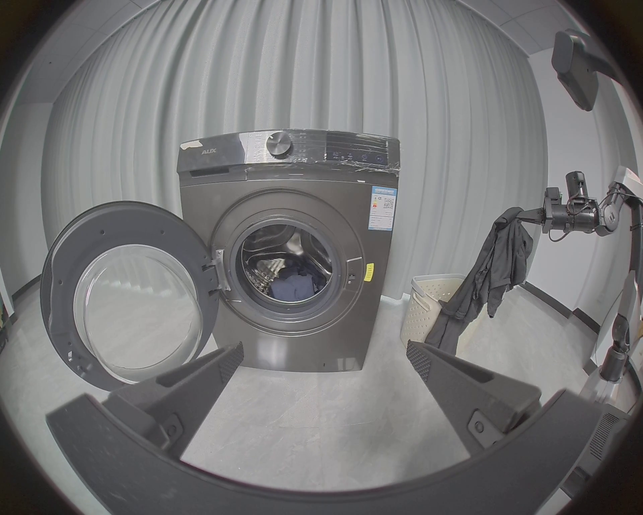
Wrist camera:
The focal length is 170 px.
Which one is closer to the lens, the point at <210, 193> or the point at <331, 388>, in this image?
The point at <210, 193>.
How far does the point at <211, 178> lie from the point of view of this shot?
About 37.9 cm.
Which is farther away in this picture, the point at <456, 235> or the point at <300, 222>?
The point at <456, 235>.
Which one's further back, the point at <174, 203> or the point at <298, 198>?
The point at <174, 203>.
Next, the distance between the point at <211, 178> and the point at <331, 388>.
About 81.9 cm.
